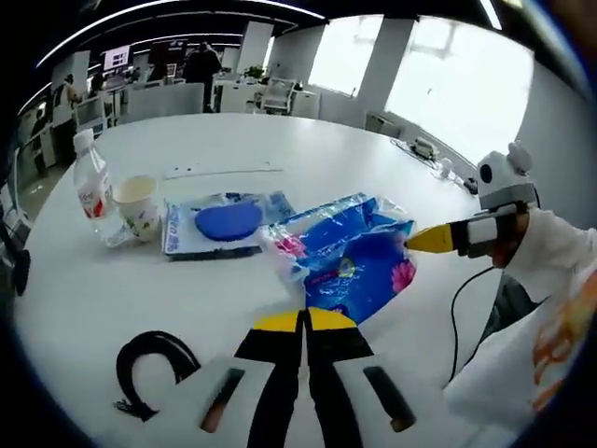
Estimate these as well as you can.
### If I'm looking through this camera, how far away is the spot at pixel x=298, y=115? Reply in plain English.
In this image, the depth of the spot at pixel x=298, y=115 is roughly 301.8 centimetres.

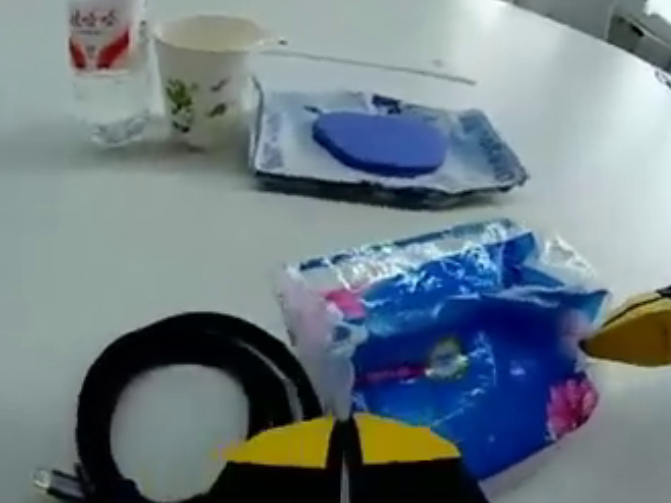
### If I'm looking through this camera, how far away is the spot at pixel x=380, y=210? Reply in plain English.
In this image, the depth of the spot at pixel x=380, y=210 is roughly 28.6 centimetres.

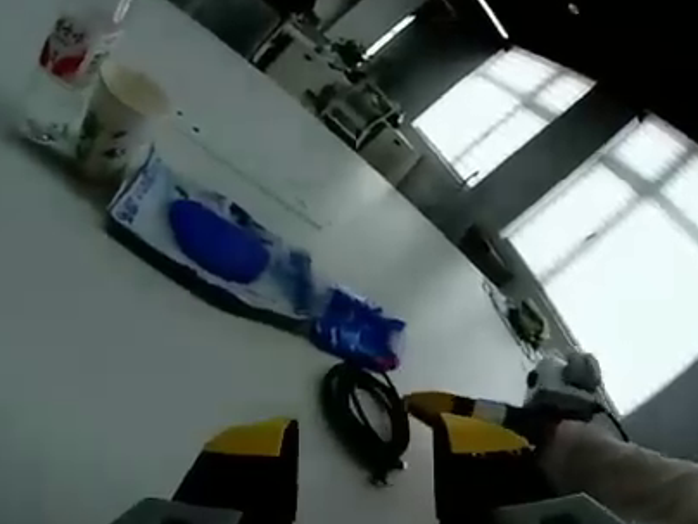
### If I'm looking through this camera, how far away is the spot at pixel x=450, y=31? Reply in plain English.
In this image, the depth of the spot at pixel x=450, y=31 is roughly 492.0 centimetres.

